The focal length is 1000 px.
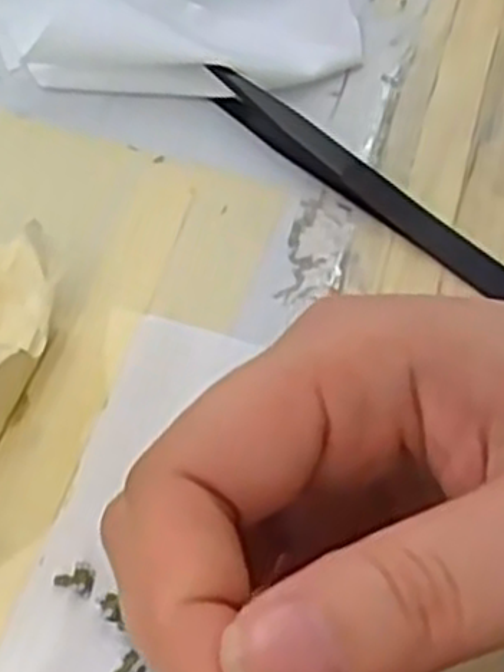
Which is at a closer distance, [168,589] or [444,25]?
[168,589]

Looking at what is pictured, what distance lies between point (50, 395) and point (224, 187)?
0.08 meters

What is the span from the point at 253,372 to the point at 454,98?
163 mm

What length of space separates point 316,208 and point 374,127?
3.6 centimetres

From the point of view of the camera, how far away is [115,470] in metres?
0.23

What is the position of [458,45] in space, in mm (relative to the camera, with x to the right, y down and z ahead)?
(65, -91, 308)

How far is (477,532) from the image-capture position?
149 millimetres

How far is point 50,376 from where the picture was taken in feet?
0.81

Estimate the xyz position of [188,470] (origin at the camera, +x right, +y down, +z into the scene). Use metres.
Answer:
(-0.010, 0.020, 0.156)

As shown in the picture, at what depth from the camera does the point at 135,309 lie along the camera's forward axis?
0.26 metres

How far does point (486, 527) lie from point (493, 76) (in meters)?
0.19

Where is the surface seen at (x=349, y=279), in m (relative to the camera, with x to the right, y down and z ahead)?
(0.026, -0.015, 0.267)

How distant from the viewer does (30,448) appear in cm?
23.6

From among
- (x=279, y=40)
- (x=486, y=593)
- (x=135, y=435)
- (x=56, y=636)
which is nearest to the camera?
(x=486, y=593)

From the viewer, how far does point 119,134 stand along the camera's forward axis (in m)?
0.29

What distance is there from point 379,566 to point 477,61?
202 millimetres

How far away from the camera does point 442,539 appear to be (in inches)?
5.86

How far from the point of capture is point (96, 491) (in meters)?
0.23

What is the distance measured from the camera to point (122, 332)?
0.25 meters

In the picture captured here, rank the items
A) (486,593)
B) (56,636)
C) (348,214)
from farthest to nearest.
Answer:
1. (348,214)
2. (56,636)
3. (486,593)

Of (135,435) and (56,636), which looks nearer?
(56,636)

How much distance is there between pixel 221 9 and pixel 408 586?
217mm

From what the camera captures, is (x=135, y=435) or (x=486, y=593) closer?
(x=486, y=593)
